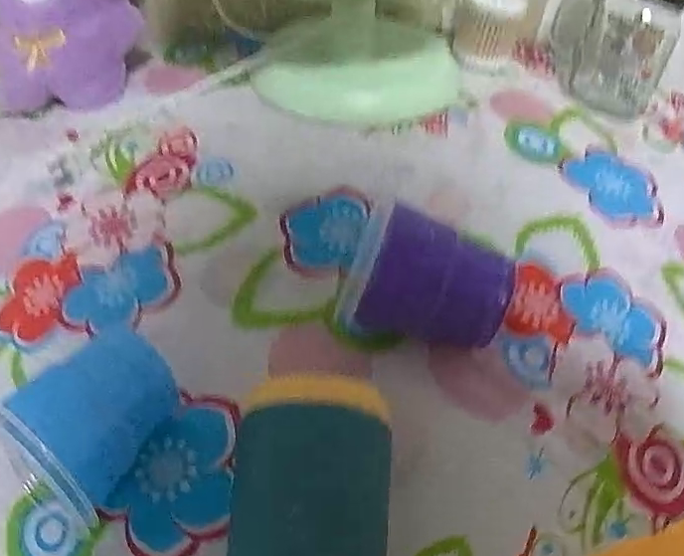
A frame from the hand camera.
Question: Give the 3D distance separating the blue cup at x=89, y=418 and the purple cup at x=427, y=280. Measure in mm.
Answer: Around 169 mm

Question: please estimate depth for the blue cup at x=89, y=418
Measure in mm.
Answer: Around 239 mm

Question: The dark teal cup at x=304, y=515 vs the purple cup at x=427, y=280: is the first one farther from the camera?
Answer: No

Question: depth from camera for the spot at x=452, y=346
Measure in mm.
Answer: Around 337 mm

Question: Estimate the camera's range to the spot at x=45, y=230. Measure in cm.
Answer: Around 39.1 cm

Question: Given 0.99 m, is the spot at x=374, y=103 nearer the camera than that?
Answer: Yes

